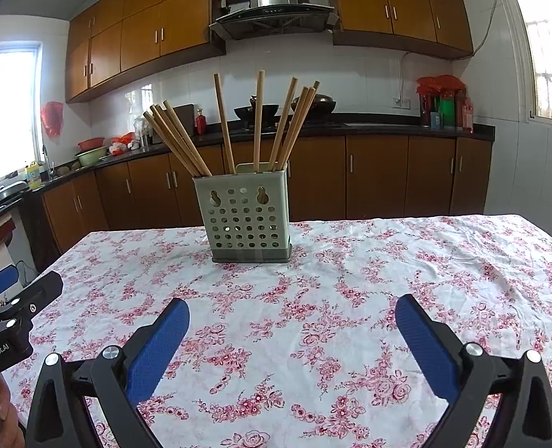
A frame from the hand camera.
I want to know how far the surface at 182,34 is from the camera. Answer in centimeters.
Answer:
roughly 128.2 centimeters
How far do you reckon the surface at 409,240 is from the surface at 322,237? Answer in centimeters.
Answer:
roughly 15.8 centimeters
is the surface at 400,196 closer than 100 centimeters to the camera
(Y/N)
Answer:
N
